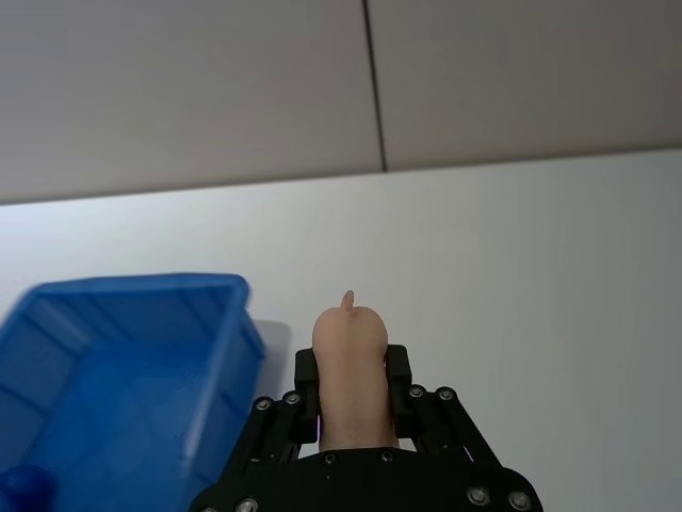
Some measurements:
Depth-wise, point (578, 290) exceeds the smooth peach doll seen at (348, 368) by 16 cm.
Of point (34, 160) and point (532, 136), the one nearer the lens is point (532, 136).
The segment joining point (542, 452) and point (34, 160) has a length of 57 cm.
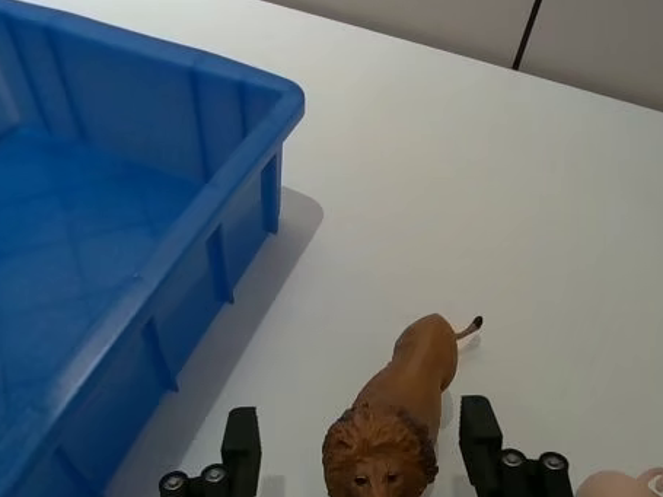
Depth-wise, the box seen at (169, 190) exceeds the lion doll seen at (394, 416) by 13 cm.
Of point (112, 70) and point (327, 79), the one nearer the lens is point (112, 70).
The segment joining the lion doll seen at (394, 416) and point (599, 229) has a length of 20 cm.
